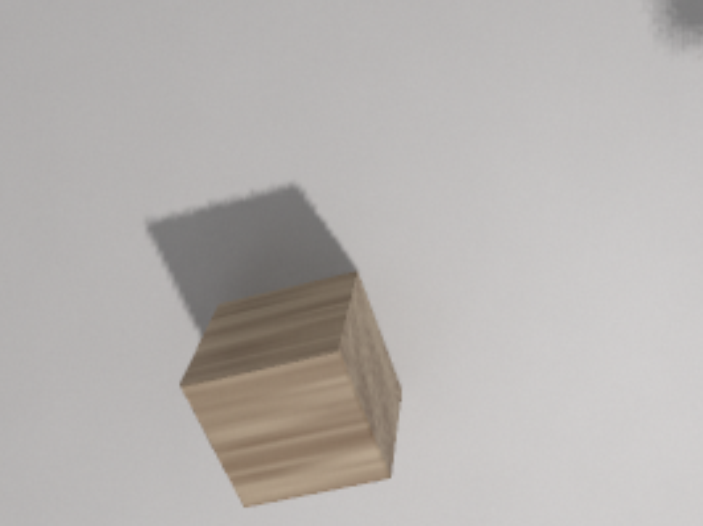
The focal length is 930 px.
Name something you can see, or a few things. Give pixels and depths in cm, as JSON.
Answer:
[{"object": "cube", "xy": [297, 392], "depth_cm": 16.8}]

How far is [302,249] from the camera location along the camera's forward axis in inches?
7.45

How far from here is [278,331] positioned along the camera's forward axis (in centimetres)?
17.7

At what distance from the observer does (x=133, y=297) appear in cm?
19.9

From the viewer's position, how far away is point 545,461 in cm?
20.6

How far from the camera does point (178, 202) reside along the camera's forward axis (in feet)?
0.617
